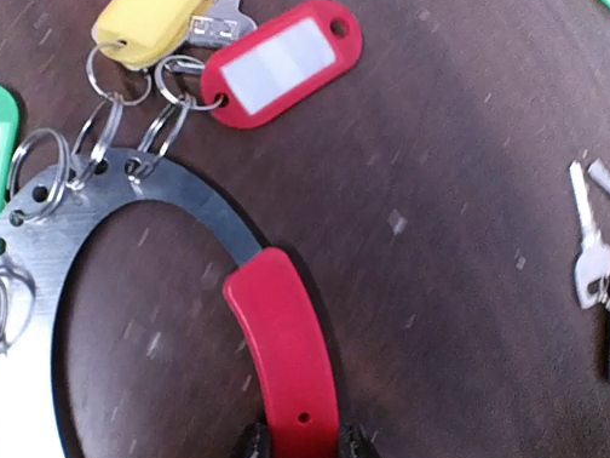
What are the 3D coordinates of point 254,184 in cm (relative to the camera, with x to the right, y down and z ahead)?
(-1.2, -1.1, 9.7)

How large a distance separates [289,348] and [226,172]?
0.043m

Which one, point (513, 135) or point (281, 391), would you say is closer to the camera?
point (281, 391)

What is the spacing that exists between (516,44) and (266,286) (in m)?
0.121

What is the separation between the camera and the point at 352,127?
0.105m

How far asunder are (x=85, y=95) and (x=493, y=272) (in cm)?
12.3

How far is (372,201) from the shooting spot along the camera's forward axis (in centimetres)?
10.5

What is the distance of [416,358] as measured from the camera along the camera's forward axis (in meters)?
0.106

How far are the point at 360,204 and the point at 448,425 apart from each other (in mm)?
71

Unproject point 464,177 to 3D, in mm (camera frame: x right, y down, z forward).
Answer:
(47, -15, 114)

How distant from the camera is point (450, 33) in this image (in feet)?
0.383

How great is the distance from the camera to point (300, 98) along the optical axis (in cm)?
10.0

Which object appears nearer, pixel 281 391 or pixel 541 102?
pixel 281 391

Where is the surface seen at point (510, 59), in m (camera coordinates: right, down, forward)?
(0.072, -0.058, 0.123)

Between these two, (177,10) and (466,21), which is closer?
(177,10)

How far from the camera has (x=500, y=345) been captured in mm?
114

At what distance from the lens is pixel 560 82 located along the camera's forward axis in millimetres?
130

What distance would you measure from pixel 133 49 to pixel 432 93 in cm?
8.3

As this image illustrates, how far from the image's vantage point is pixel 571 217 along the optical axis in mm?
126

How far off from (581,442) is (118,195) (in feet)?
0.607

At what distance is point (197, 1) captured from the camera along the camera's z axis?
92 millimetres
